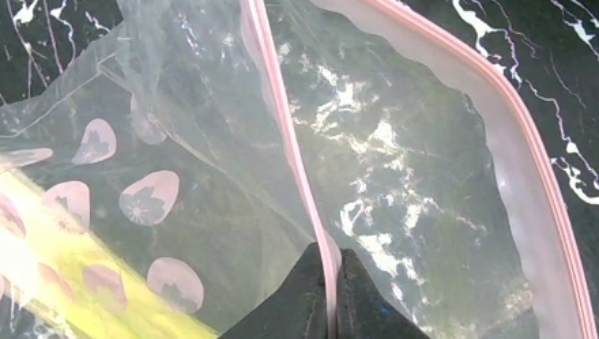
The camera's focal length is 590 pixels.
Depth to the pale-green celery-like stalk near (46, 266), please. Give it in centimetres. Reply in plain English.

The camera's distance to the pale-green celery-like stalk near (46, 266) comes out to 34.1 centimetres.

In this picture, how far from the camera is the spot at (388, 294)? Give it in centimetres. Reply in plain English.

From the viewpoint of this photo, the spot at (388, 294) is 35.1 centimetres away.

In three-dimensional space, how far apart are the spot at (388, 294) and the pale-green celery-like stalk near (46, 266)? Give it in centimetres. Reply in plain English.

Taking depth into account, the spot at (388, 294) and the pale-green celery-like stalk near (46, 266) are 19.8 centimetres apart.

